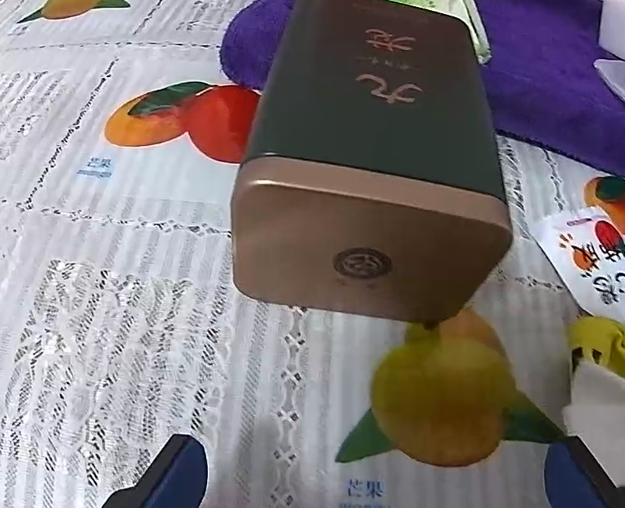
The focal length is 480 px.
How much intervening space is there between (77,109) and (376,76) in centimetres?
15.7

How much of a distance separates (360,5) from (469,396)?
160mm

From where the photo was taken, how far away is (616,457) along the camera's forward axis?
116 millimetres

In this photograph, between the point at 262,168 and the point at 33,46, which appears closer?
the point at 262,168

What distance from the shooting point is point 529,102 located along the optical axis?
0.720ft

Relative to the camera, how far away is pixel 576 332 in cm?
15.6

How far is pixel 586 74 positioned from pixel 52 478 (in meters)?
0.394

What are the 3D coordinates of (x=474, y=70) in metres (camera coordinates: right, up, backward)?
(0.059, 0.071, -0.164)

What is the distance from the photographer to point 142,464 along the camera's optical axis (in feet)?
0.433

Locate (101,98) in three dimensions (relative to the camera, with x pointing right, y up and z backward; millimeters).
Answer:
(-110, 82, -222)

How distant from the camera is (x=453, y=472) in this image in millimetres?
141

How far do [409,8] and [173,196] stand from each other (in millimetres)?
126

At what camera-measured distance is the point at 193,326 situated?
0.161 meters

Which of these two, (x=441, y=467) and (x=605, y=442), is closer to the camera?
(x=605, y=442)

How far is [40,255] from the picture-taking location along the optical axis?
0.169 meters

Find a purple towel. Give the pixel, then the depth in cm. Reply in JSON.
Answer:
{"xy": [540, 37], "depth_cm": 31.9}

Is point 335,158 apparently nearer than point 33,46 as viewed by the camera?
Yes

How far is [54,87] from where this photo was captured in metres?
0.225

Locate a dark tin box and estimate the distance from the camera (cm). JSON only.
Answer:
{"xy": [377, 146], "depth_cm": 13.1}
